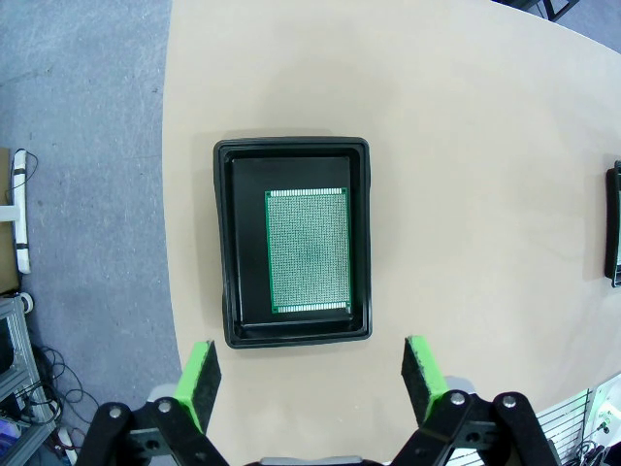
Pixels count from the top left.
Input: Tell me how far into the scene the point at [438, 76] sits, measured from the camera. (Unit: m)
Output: 0.344 m.
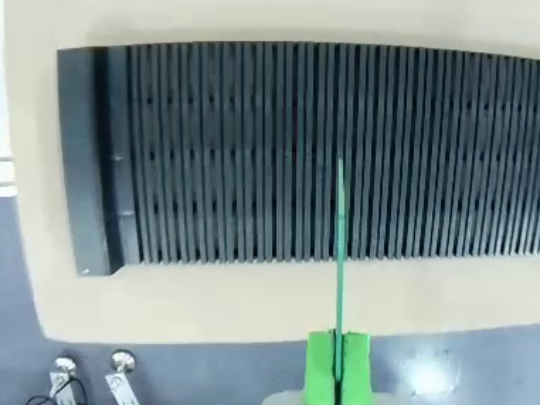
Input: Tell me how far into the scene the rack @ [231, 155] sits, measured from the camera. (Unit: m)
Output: 0.394 m.
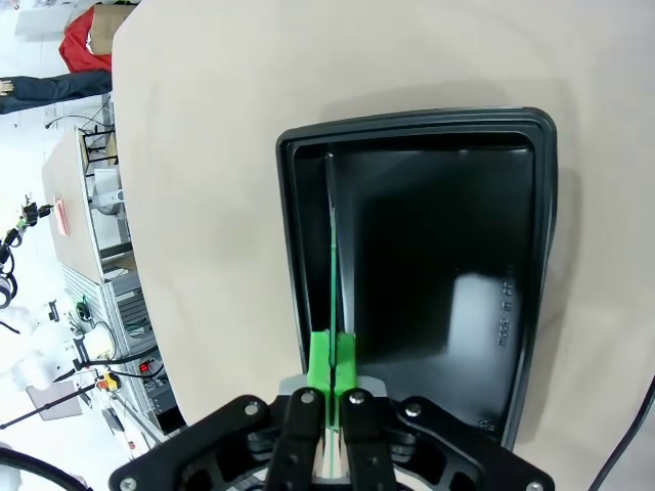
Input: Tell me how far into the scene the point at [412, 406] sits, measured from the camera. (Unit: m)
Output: 0.101 m.
